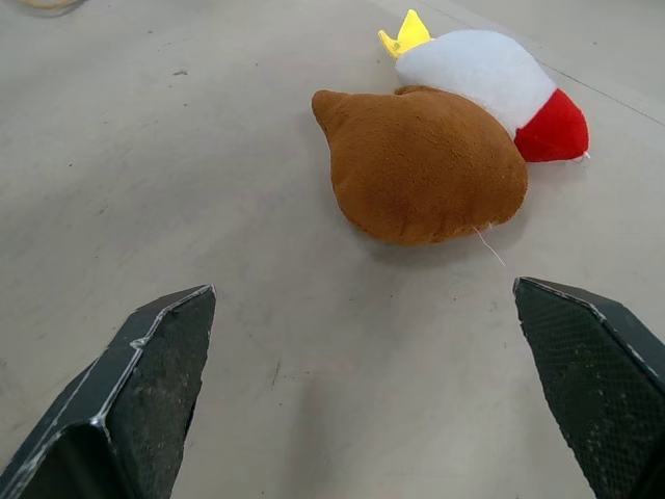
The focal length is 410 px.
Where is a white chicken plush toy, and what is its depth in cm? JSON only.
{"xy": [483, 67], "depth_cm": 20.0}
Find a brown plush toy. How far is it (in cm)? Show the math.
Location: (428, 171)
Edges: (331, 169), (523, 160)
Size in the image = √((523 − 331)² + (169 − 160)²) = 192 px
Actual size ≈ 8.3 cm
Depth = focal length × actual size / size in the image = 410 × 8.3 / 192 = 17.7 cm
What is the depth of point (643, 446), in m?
0.06
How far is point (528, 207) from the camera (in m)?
0.20
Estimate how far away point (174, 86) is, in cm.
24.6
